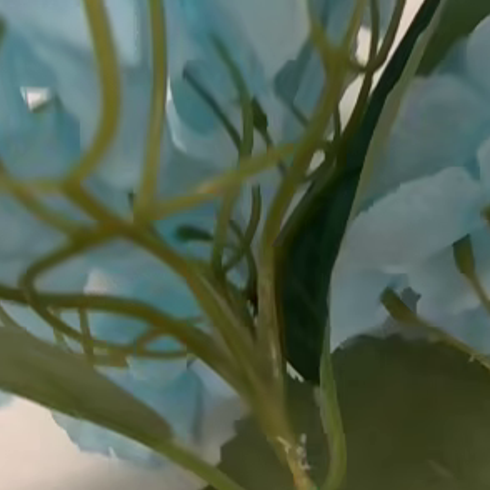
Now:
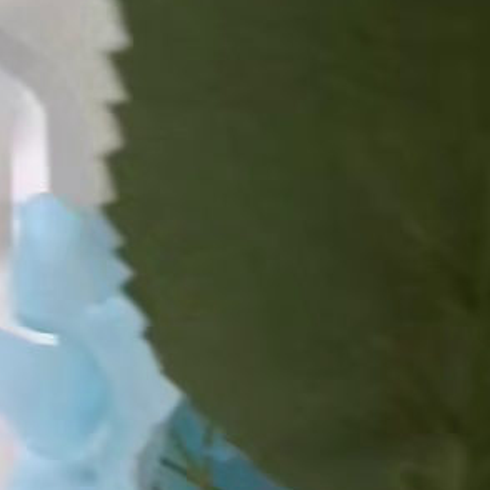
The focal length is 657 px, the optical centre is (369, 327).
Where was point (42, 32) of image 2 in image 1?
out of view
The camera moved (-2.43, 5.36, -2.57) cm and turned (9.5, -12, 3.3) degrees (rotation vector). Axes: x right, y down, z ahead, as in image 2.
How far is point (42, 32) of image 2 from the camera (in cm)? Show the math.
Same point in image 1: out of view, so can't triangulate
Estimated depth ≈ 27.3 cm
